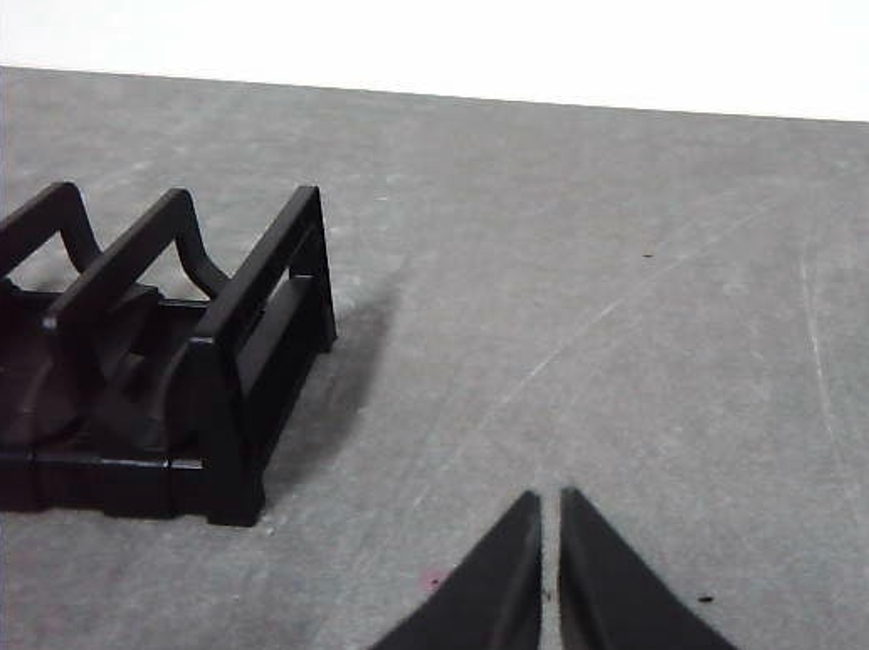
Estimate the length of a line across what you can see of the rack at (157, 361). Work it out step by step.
Physical span ≈ 12.9 cm
Edges: (161, 516), (168, 190)
Apparent span = √((168 − 161)² + (516 − 190)²) = 326 px
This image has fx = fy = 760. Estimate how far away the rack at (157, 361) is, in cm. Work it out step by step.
Distance = focal length × physical span ÷ apparent span = 760 × 12.9 ÷ 326 = 30.1 cm
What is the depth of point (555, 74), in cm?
68.3
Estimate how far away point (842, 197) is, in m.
0.551
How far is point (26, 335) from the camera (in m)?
0.333
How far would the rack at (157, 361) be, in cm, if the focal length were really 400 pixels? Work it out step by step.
Distance = focal length × physical span ÷ apparent span = 400 × 12.9 ÷ 326 = 15.8 cm
